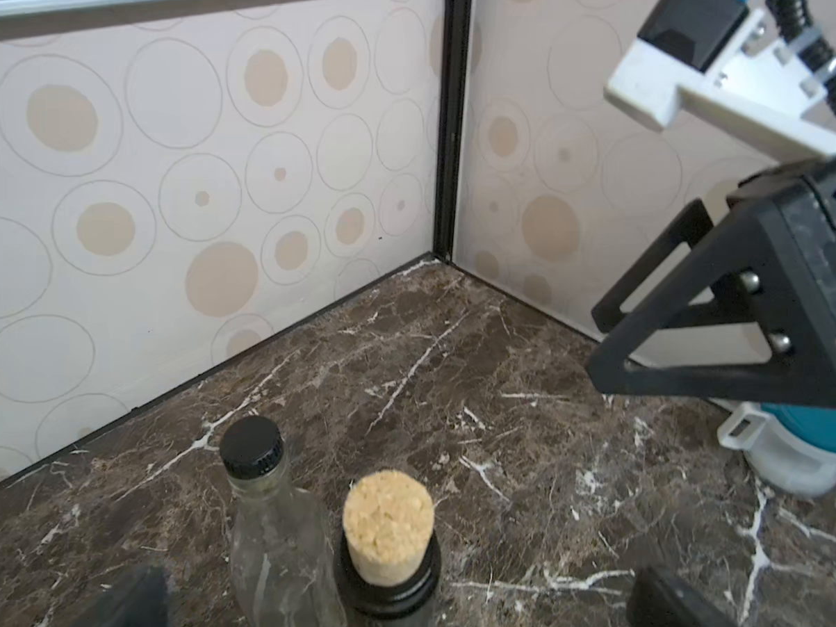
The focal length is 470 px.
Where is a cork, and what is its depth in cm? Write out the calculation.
Pixel: (386, 508)
Edge pixels: (344, 528), (432, 528)
Size in the image = 432 − 344 = 88 px
Physical size ≈ 2.1 cm
Depth = focal length × physical size ÷ size in the image = 470 × 2.1 ÷ 88 = 11.2 cm
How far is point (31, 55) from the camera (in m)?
0.418
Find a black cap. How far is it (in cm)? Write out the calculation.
Pixel: (252, 438)
Edge pixels: (238, 420), (264, 474)
Size in the image = √((264 − 238)² + (474 − 420)²) = 60 px
Physical size ≈ 2.8 cm
Depth = focal length × physical size ÷ size in the image = 470 × 2.8 ÷ 60 = 21.9 cm
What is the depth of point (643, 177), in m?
0.620
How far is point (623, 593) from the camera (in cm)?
42.7
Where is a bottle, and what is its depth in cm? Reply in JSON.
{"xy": [280, 531], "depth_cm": 25.0}
